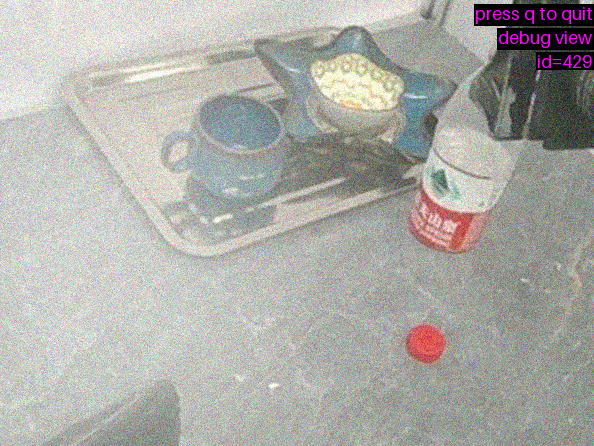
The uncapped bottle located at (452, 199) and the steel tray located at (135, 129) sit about 313 millimetres from each other.
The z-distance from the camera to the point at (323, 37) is 904 millimetres.
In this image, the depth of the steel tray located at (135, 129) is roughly 734 millimetres.
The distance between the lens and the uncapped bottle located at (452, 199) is 586 millimetres.
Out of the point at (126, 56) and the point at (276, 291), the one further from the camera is the point at (126, 56).
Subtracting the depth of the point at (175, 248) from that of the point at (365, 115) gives 111 millimetres.
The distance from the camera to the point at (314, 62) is 791 millimetres.
